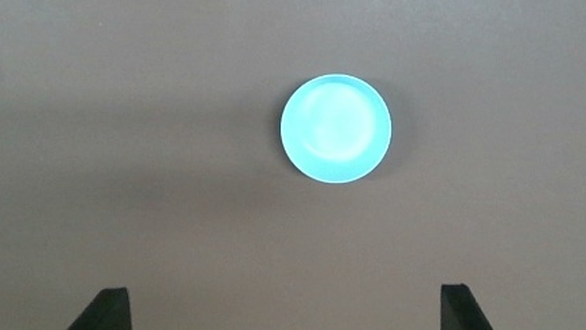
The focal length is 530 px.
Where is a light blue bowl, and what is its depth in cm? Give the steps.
Pixel: (334, 117)
Edges: (281, 128), (390, 128)
Size in the image = 390 - 281 = 109 px
Actual size ≈ 12.2 cm
Distance = focal length · actual size / size in the image = 530 · 12.2 / 109 = 59.3 cm
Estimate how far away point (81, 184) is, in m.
0.64
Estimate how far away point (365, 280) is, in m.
0.65
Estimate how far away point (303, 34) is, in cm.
60.9
